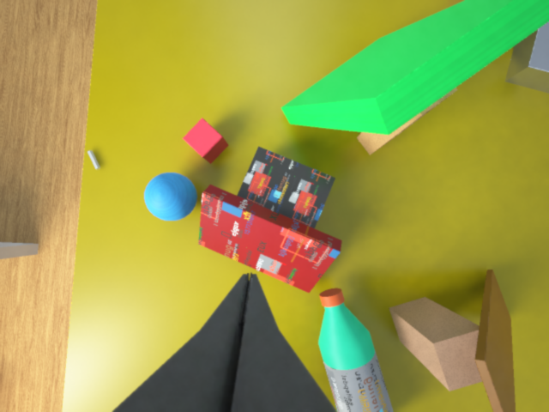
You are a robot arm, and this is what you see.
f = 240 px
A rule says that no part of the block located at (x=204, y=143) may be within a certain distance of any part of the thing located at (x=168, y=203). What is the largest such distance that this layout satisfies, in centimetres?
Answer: ~3.6 cm
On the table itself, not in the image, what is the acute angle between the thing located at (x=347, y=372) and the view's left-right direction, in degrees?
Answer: ~74°
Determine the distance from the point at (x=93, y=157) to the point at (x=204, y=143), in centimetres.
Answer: ~18.7 cm
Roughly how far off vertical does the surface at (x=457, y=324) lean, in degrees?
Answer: ~0°
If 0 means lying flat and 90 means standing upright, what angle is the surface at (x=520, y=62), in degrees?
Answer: ~90°
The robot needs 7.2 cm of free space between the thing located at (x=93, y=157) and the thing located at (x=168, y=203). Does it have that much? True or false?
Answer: true
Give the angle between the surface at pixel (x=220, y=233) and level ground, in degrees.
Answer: ~44°
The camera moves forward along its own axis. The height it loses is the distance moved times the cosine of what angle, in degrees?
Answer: ~4°
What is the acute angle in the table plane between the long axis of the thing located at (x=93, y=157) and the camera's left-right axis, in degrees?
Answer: ~62°
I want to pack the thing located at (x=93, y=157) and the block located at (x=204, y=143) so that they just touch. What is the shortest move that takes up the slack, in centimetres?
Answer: ~14.6 cm
